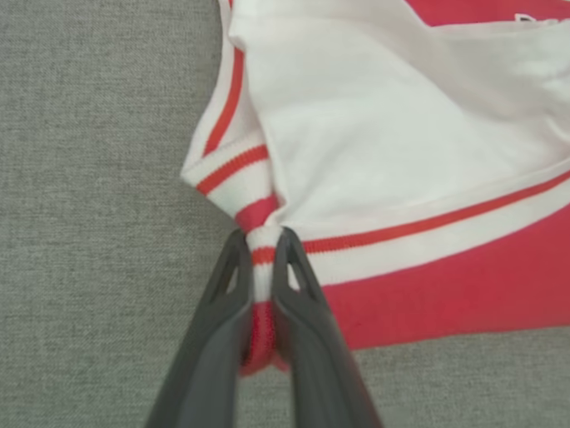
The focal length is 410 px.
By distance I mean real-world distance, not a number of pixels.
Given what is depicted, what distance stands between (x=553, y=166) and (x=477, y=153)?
0.101 feet

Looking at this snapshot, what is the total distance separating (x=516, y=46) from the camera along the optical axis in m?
0.150

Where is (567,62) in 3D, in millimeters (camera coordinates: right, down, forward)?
(103, -55, 153)

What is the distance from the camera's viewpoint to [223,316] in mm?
76

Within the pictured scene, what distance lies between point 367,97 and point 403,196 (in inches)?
1.40

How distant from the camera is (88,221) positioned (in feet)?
0.462

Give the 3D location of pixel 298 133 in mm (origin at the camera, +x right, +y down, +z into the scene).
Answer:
(4, -25, 126)

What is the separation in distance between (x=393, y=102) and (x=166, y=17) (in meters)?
0.100

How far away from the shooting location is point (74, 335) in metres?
0.132

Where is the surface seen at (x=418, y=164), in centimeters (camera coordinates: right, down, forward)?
(4.4, -1.7, 13.9)

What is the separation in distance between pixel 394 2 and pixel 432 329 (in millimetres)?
119

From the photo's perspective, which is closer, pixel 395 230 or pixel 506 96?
pixel 395 230

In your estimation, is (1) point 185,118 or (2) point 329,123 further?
(1) point 185,118

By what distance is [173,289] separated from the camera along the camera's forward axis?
0.140 meters

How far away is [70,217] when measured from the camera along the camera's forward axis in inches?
5.52

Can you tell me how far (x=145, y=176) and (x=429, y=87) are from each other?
0.354ft

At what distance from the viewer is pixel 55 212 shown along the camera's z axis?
14.0cm

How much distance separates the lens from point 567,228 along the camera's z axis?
0.511 ft

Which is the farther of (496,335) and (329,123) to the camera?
(496,335)

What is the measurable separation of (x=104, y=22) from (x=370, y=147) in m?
0.121

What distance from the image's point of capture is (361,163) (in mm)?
132
